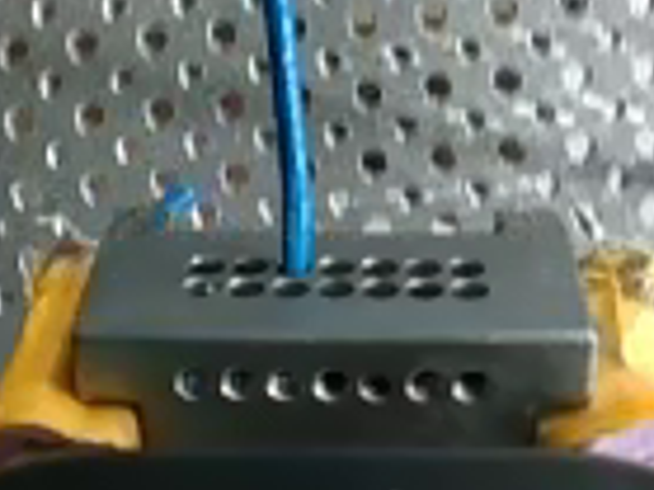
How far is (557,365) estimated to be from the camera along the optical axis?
0.379ft

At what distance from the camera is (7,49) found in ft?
1.320

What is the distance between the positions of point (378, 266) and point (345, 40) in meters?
0.282

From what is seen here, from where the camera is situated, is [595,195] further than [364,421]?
Yes

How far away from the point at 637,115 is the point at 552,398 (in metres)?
0.299

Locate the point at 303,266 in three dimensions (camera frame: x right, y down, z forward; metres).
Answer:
(-0.002, 0.002, 0.124)

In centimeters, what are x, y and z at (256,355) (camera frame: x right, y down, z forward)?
(-0.6, 0.9, 11.6)

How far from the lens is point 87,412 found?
4.58 inches

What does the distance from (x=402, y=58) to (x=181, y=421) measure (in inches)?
11.64

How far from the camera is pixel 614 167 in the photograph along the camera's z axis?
405 millimetres

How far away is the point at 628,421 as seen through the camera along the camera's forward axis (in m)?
0.115

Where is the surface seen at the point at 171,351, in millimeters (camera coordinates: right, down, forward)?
(-13, 9, 116)

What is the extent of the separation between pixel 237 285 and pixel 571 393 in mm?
30

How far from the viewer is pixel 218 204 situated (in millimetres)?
405

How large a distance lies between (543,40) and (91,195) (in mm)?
137

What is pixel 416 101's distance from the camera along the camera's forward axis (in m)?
0.403

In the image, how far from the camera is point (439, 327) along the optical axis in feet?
0.380

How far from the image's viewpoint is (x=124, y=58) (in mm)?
400
